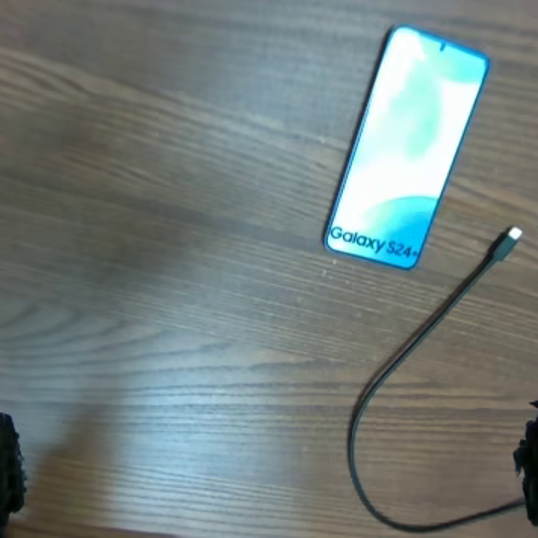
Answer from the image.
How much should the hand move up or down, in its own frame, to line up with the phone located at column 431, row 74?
up: 4.3 cm
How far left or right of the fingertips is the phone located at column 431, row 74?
right: 11.8 cm
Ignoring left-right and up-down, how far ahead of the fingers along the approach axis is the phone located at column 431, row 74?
28.3 cm
